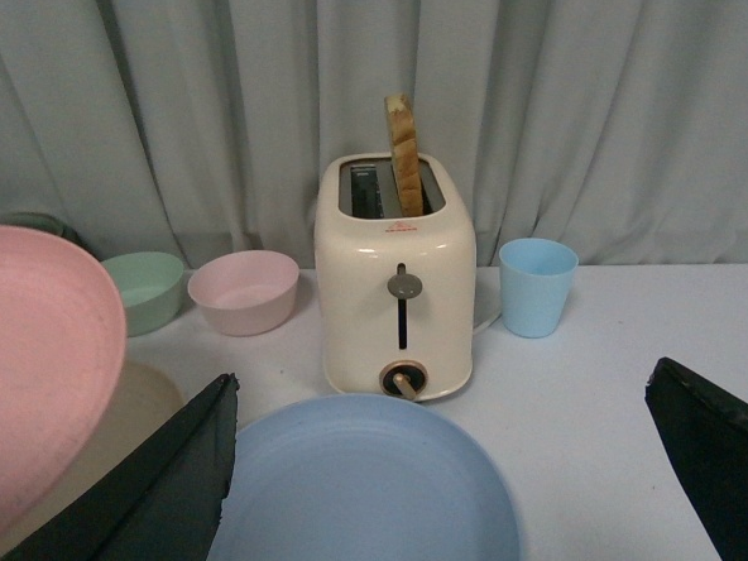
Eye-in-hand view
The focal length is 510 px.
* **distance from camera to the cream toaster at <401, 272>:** 36.3 cm
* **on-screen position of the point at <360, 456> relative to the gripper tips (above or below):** below
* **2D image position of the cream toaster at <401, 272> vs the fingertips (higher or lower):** higher
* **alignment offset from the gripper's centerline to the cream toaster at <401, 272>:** 0.5 cm to the right / 11.7 cm down
